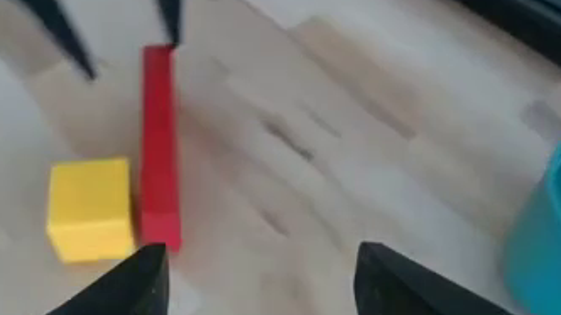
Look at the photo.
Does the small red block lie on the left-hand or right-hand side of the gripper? Left
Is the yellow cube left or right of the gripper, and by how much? Left 5.7 centimetres
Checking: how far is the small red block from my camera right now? Roughly 21.3 centimetres
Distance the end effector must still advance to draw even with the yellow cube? Roughly 8.9 centimetres
